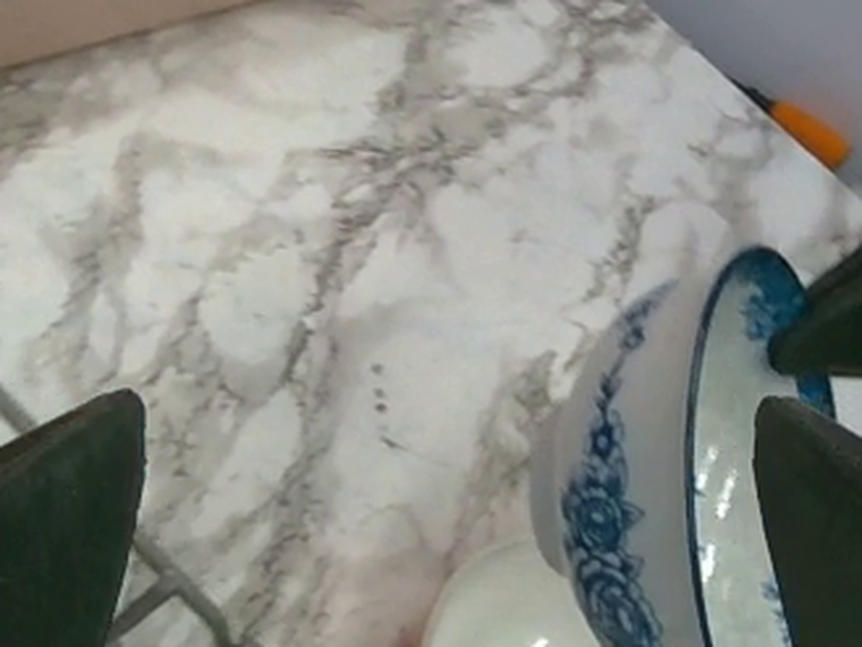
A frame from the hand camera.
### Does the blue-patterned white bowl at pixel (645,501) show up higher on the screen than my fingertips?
No.

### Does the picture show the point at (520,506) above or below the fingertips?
The point at (520,506) appears below the fingertips in the picture.

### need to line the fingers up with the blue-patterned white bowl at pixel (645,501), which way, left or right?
Should be right.

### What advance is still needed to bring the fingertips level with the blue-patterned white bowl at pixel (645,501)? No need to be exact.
Something like 18 mm.

